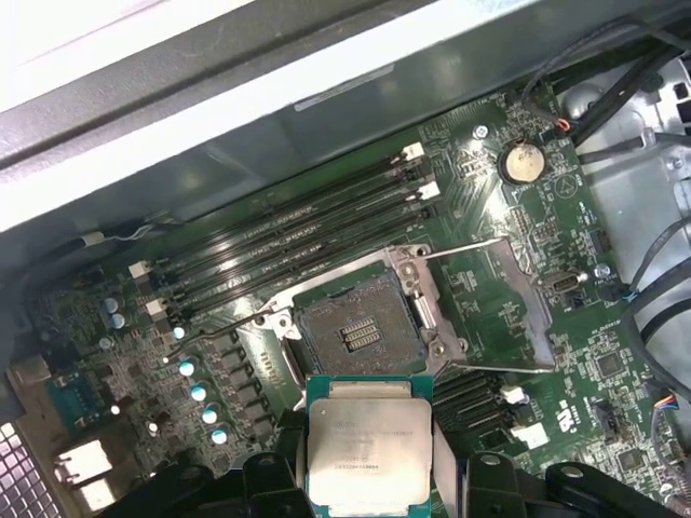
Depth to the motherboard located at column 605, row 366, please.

9.5 in

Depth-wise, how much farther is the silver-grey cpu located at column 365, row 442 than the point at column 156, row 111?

2.6 in

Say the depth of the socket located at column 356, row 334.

9.2 in

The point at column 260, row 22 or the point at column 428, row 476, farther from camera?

The point at column 428, row 476

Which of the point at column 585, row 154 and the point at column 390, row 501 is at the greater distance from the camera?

The point at column 585, row 154

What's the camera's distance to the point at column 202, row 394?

9.1 in

